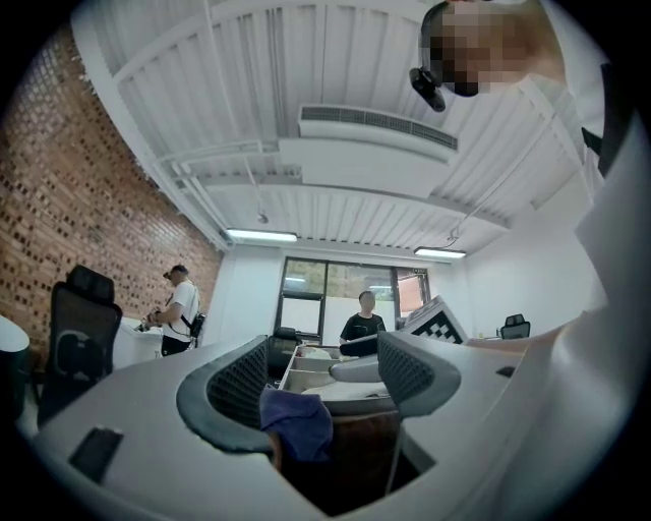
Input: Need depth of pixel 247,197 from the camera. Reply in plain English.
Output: Roughly 2.22 meters from the viewpoint.
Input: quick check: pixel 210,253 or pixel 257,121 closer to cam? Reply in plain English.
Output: It's pixel 257,121.
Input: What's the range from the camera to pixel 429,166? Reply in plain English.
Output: I'd estimate 1.18 meters.
